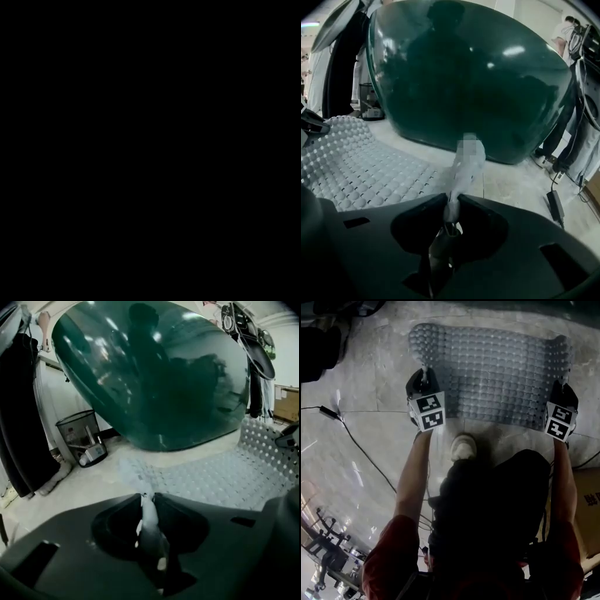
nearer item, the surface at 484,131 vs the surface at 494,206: The surface at 494,206
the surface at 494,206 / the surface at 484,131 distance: 0.25 meters
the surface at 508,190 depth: 0.25 meters
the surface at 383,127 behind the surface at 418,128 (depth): 0.13 meters
